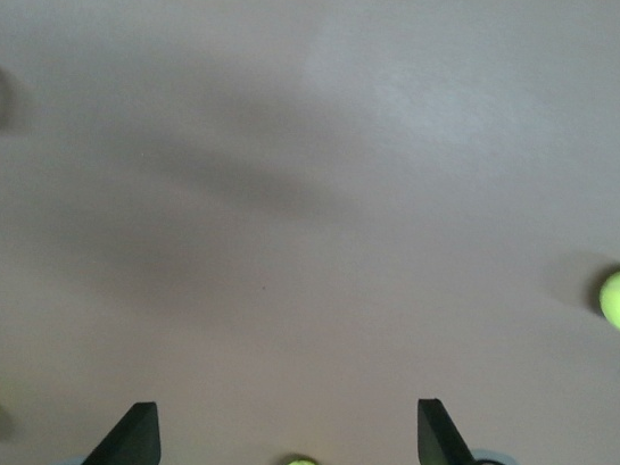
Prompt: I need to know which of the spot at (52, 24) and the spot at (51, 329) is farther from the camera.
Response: The spot at (51, 329).

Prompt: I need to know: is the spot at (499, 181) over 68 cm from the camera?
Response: Nope.

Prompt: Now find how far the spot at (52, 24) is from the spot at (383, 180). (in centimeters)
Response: 36.9 cm.

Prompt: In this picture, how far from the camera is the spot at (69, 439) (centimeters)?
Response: 60.5 cm.

